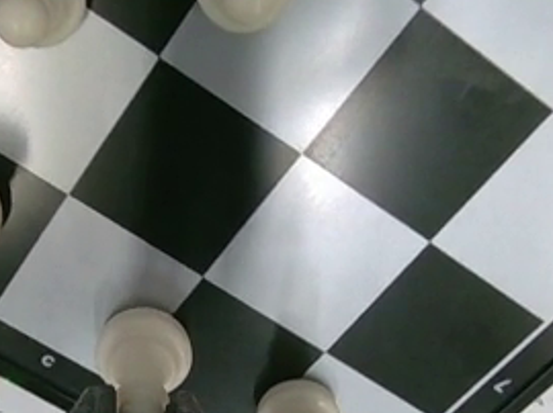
- Work out which of the spot at pixel 328,379 and the spot at pixel 525,54 is closer to the camera.
- the spot at pixel 525,54
- Work out how far the spot at pixel 298,238 is from the camera's viewpoint.
- 6.2 inches
- How far from the camera would you say the spot at pixel 193,230 is?
- 6.1 inches
- Estimate the camera's range to the spot at pixel 207,207.
- 6.1 inches
- Does the spot at pixel 285,287 fall at a range of less than 3 inches from the camera? Write 1 for yes and 0 for no.
- 0
- What depth would a depth sensor at the camera report for the spot at pixel 488,252?
- 6.4 inches
- what is distance between the spot at pixel 298,238 and the spot at pixel 488,252
- 1.5 inches
